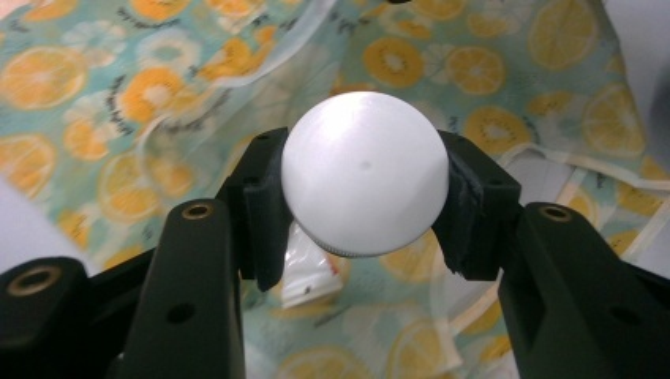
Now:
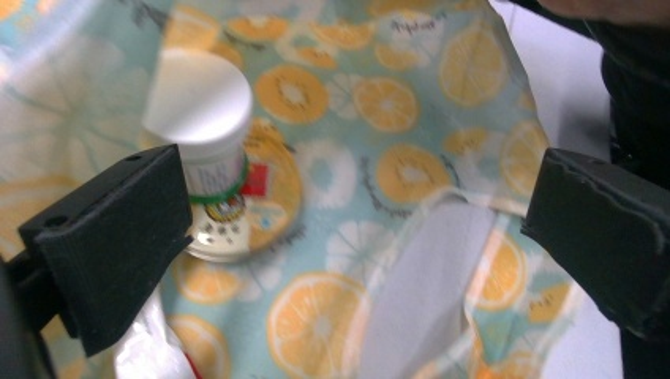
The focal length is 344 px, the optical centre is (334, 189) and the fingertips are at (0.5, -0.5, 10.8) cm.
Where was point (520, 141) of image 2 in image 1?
[604, 103]
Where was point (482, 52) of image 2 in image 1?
[573, 18]
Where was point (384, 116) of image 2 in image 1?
[473, 81]
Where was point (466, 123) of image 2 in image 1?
[551, 87]
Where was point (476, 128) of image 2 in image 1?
[560, 91]
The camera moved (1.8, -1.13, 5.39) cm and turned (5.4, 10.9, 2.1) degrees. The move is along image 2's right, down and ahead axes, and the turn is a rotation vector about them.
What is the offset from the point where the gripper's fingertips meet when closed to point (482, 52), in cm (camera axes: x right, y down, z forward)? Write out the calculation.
Match in image 1: (573, 18)
Lens distortion: small, but there's too little parallax to triangulate reliably
Estimated depth: about 21.6 cm
Right of the camera = (x - centre x) * depth / focal length = (482 - 334) * 21.6 / 344 = 9.3 cm
Down from the camera = (y - centre y) * depth / focal length = (52 - 189) * 21.6 / 344 = -8.6 cm
Offset = (right, down, depth) - fingertips = (9.3, -8.6, 21.6) - (0.5, -0.5, 10.8) = (8.8, -8.1, 10.8) cm
If I closed now, would that point be between the fingertips? no
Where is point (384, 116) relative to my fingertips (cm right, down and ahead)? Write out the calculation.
Match in image 1: (473, 81)
Lens distortion: small
Without the rotation = (473, 81) rotated by (-5.4, -10.9, -2.1) degrees = (396, 117)
Disparity in x = 396 - 384 = 12 px
Pixels from centre = 396 - 334 = 62 px
Depth = (focal length * move right - pixels from centre * move ahead) / disparity = (344 * 1.8 - 62 * 5.39) / 12 = (619.2 - 334.18) / 12 = 285.02 / 12 = 23.8 cm
Right of the camera = (x - centre x) * depth / focal length = (384 - 334) * 23.8 / 344 = 3.5 cm
Down from the camera = (y - centre y) * depth / focal length = (116 - 189) * 23.8 / 344 = -5.1 cm
Offset = (right, down, depth) - fingertips = (3.5, -5.1, 23.8) - (0.5, -0.5, 10.8) = (3.0, -4.6, 13.0) cm
If I closed now, would that point be between the fingertips? no
